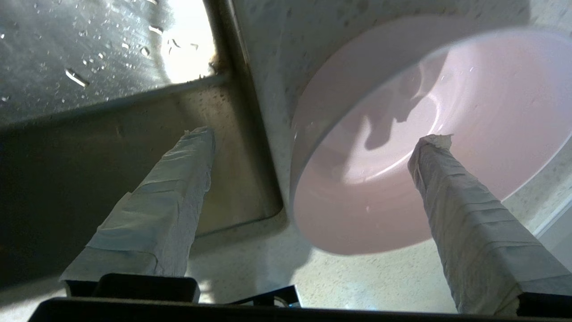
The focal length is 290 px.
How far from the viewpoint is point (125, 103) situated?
337mm

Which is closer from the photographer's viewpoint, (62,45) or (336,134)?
(336,134)

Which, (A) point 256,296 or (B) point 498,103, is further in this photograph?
(A) point 256,296

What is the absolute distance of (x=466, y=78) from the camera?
144mm

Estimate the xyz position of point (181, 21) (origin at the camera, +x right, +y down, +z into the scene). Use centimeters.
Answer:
(-10.7, -14.3, 29.5)

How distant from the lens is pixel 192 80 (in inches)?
13.21

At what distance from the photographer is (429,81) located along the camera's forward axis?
0.148 m

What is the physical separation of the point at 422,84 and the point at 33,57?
1.191 feet

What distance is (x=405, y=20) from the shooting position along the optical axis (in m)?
0.120

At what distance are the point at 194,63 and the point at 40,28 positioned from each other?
143mm

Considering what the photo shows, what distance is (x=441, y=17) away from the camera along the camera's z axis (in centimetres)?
11.9

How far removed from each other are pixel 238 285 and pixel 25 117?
311 millimetres

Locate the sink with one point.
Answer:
(67, 148)

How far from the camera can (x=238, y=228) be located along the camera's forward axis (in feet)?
0.727

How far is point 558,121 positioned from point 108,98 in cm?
38.8

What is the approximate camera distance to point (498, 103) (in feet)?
0.457

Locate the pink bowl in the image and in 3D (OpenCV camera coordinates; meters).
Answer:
(401, 148), at (0.069, -0.008, 0.173)

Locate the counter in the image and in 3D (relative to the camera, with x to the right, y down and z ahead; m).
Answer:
(268,264), at (-0.015, 0.086, 0.242)

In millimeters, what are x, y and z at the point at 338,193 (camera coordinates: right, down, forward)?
(29, 18, 163)
